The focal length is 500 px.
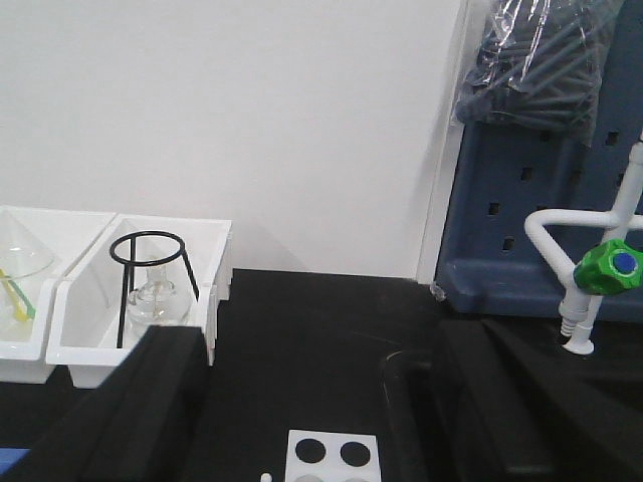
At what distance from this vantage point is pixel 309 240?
771 millimetres

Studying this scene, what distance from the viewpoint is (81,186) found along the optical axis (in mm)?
730

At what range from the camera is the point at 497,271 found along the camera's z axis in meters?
0.737

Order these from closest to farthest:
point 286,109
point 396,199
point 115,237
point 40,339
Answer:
point 40,339, point 115,237, point 286,109, point 396,199

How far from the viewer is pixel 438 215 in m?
0.741

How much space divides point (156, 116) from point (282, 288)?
30.0 centimetres

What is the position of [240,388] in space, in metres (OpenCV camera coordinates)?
(-0.090, 0.178, 0.560)

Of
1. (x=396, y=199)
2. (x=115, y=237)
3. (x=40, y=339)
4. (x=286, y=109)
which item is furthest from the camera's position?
(x=396, y=199)

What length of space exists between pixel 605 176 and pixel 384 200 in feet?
0.983

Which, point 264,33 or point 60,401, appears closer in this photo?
point 60,401

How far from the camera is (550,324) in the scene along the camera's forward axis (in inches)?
27.63

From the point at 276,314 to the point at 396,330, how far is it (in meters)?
0.163

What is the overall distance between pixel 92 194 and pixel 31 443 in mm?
366

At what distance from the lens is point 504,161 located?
685 mm

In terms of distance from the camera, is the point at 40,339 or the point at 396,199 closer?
the point at 40,339

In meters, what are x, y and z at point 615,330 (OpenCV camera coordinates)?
(0.404, 0.142, 0.700)

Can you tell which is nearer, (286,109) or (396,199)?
(286,109)

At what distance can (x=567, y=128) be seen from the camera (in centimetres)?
61.2

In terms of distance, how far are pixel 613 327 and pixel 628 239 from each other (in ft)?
0.423

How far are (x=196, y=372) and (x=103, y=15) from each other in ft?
2.142

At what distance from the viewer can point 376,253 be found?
30.73 inches

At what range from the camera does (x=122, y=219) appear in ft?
2.176

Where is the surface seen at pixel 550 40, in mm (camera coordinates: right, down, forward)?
(256, -211, 569)
